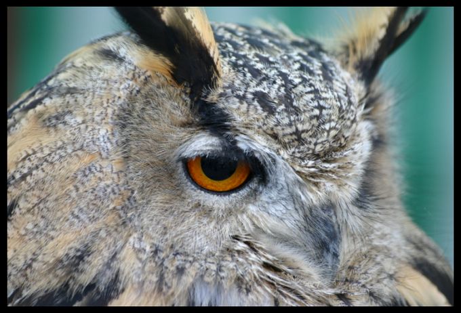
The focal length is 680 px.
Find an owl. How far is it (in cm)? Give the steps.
Location: (214, 170)
Endpoints: (7, 170), (397, 170)
Size in pixels = 397 - 7 = 390 px
Physical size ≈ 15.5 cm
Depth = focal length · physical size / size in pixels = 680 · 15.5 / 390 = 27.0 cm
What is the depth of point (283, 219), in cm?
27.5
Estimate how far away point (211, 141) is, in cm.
26.4
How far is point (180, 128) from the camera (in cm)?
26.8
